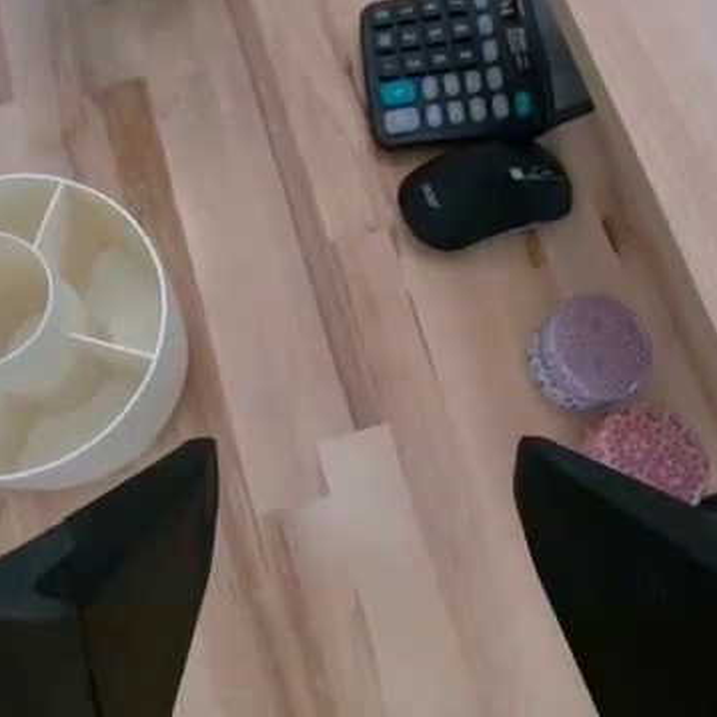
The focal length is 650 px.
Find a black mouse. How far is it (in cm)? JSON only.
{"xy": [479, 197], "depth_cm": 39.8}
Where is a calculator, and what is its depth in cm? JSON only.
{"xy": [463, 69], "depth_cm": 43.4}
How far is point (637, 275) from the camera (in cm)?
41.1
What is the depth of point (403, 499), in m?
0.36
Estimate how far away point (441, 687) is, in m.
0.33
